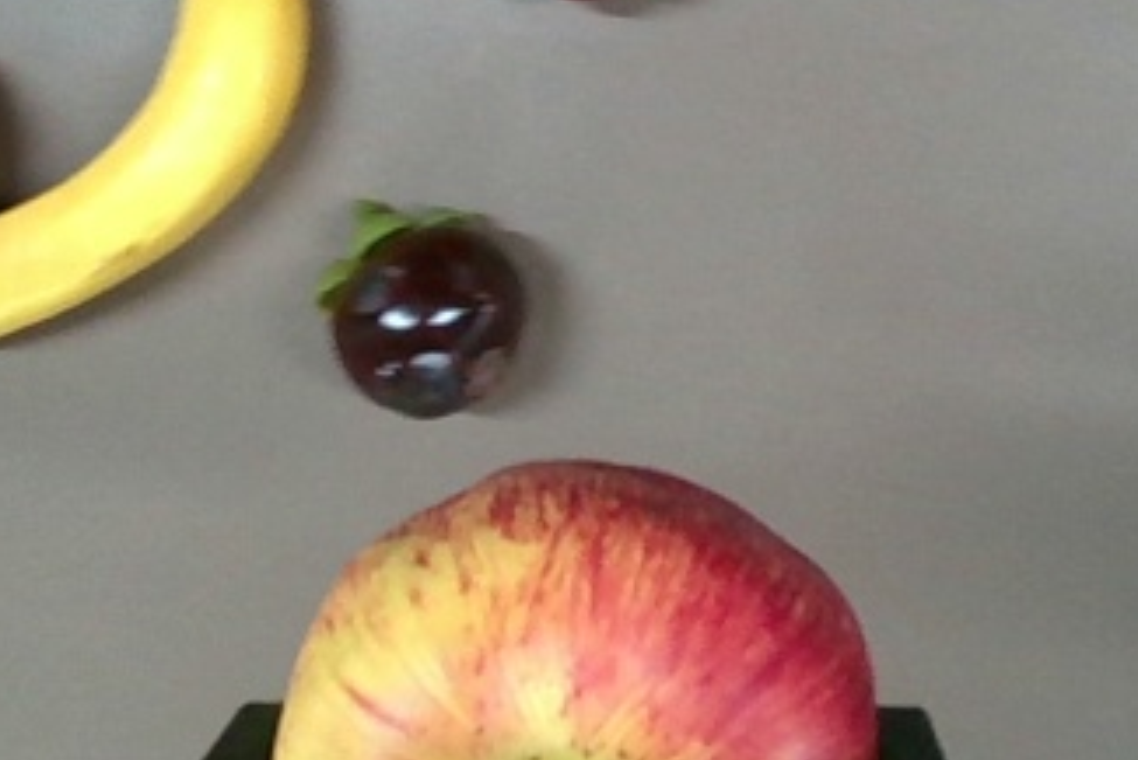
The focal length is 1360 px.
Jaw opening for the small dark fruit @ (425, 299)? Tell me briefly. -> 6 cm
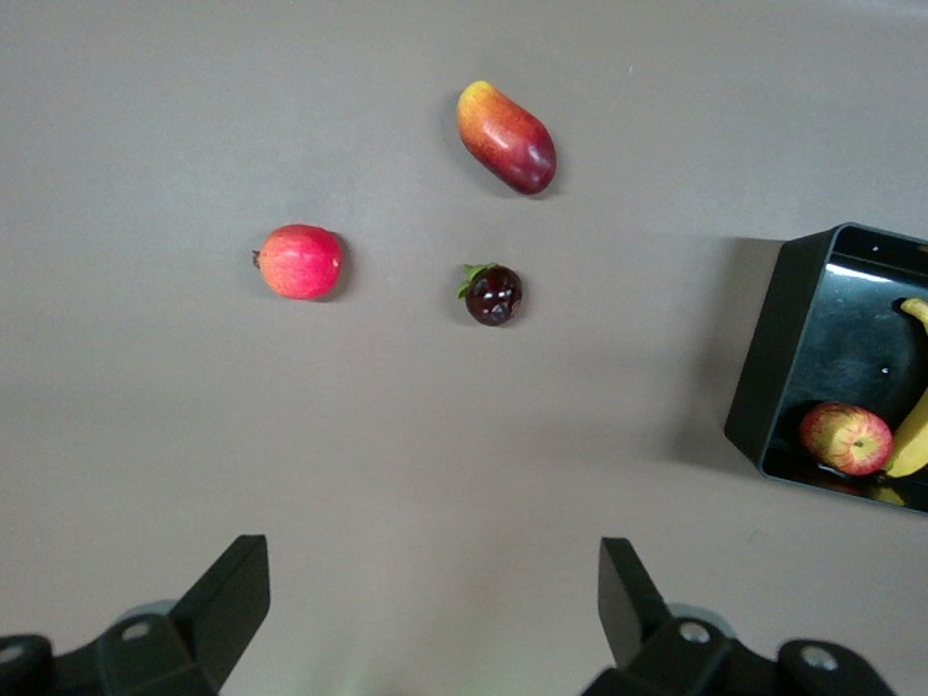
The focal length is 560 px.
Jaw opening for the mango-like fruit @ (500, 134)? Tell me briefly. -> 6 cm
